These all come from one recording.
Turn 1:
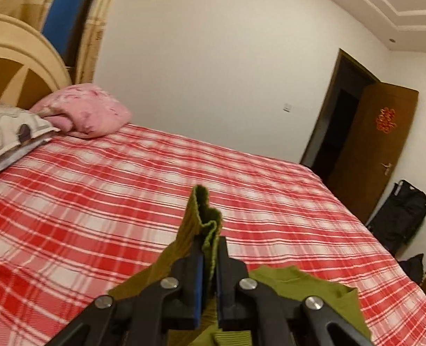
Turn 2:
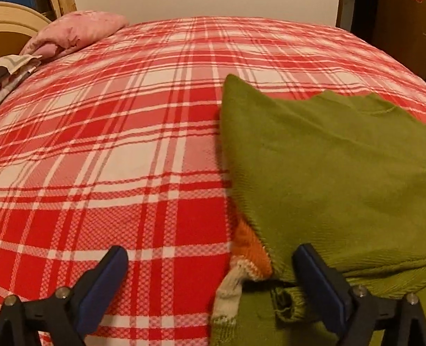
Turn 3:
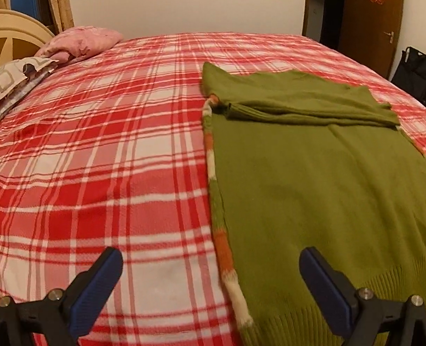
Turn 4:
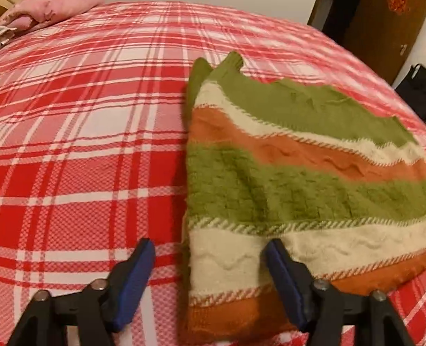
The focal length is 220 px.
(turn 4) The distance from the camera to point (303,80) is 0.33 meters.
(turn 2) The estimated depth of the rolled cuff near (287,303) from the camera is 0.09 meters.
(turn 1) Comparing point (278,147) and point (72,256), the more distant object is point (278,147).
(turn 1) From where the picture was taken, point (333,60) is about 2.02 meters away.
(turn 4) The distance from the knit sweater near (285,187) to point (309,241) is 0.04 meters.
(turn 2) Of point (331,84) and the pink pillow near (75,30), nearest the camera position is point (331,84).
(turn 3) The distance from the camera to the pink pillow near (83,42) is 0.78 meters.
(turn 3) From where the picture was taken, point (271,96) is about 0.34 meters away.
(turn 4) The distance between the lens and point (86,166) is 0.14 meters.
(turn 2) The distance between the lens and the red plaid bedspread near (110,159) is 0.17 meters.
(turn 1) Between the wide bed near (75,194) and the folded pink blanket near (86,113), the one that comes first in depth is the wide bed.
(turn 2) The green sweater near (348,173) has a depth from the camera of 0.15 meters.
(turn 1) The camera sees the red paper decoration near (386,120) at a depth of 1.99 meters.
